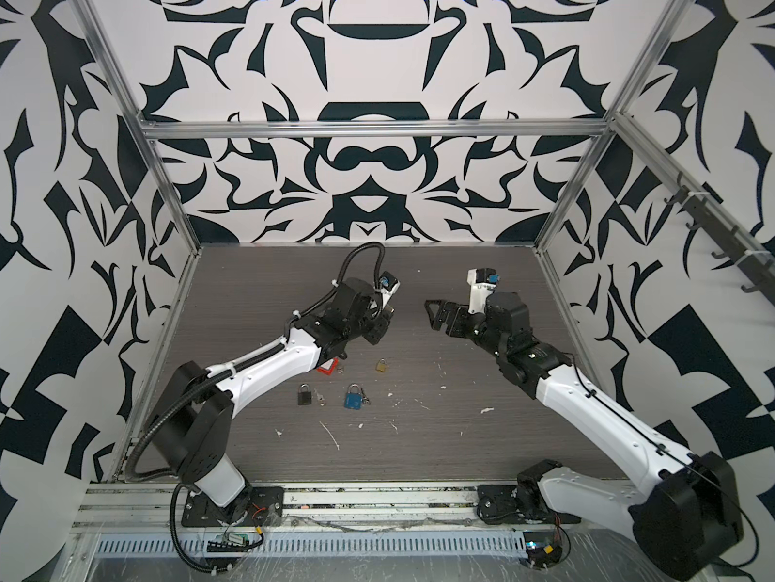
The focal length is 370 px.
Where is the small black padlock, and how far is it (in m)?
(304, 396), 0.901 m
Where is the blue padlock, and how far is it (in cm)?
(352, 401), 89.1 cm
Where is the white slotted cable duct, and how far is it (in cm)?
(477, 541), 72.1 cm
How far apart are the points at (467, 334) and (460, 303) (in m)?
0.062
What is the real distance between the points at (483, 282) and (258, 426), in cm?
60.1
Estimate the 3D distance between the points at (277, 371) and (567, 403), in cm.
41.8
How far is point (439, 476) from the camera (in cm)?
79.5
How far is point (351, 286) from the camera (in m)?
0.653
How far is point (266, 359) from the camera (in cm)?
52.1
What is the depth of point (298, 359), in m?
0.555
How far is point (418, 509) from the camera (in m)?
0.761
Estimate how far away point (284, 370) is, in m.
0.554
